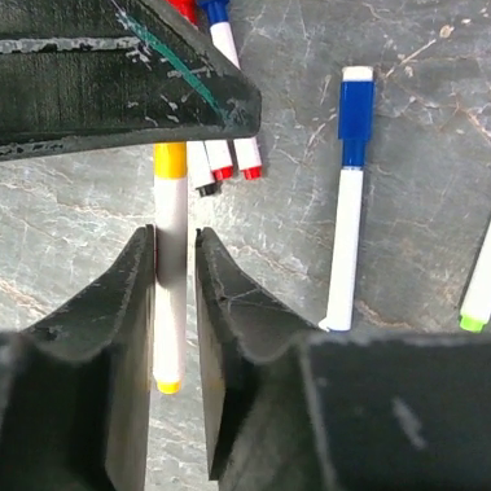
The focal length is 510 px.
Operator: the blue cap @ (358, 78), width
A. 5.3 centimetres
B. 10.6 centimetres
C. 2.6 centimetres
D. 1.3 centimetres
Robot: D
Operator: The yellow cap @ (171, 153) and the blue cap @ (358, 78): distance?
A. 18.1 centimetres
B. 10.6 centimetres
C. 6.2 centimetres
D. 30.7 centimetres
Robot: B
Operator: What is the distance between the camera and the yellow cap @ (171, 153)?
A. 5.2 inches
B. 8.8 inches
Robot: A
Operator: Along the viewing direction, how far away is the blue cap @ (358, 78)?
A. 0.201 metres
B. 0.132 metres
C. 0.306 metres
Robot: A
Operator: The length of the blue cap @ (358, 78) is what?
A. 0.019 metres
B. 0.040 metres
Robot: B
